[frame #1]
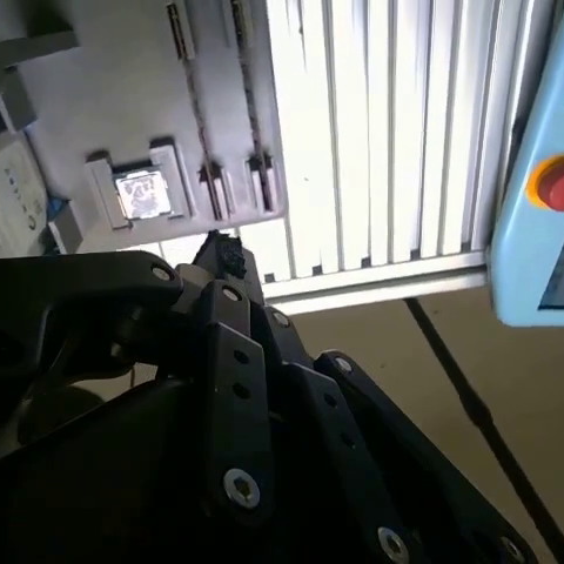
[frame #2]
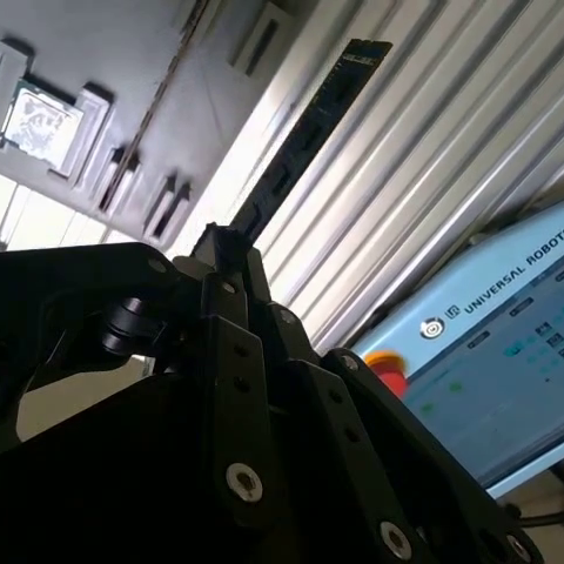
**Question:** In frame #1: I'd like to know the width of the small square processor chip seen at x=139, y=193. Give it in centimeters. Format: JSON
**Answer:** {"answer_cm": 4}

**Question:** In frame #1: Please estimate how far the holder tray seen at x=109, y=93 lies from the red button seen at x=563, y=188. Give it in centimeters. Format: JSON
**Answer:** {"answer_cm": 30}

